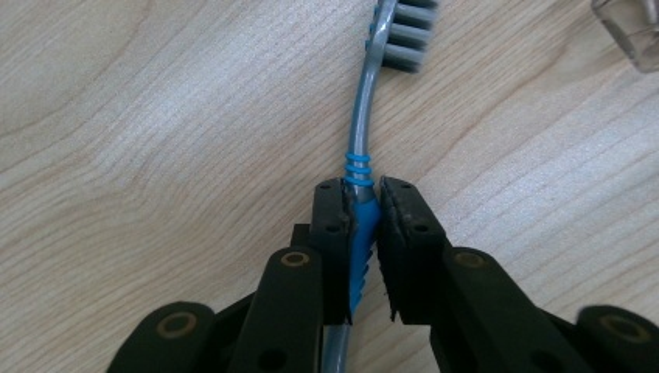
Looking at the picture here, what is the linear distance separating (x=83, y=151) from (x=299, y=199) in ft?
0.239

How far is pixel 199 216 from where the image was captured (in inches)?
4.38

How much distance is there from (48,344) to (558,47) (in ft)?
0.643

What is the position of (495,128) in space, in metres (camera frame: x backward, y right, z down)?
(-0.107, 0.053, -0.018)

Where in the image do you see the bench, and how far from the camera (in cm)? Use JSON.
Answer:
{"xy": [156, 117], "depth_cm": 10.8}

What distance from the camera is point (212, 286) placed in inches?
4.46

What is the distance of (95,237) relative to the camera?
0.369 ft

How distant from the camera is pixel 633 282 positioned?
11.1 cm

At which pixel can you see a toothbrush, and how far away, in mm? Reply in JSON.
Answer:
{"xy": [366, 146], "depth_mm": 86}

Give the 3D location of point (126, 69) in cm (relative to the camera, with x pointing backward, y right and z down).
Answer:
(-10.7, -6.5, -3.7)

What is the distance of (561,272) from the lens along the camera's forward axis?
0.111 meters

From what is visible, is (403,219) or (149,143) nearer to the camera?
(403,219)

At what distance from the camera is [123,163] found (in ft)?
0.361

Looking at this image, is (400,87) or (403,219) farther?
(400,87)

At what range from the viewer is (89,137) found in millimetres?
109

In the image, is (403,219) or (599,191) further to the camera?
(599,191)

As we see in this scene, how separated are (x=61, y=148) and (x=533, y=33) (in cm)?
15.6

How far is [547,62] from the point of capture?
105 millimetres

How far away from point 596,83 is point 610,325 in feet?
0.274
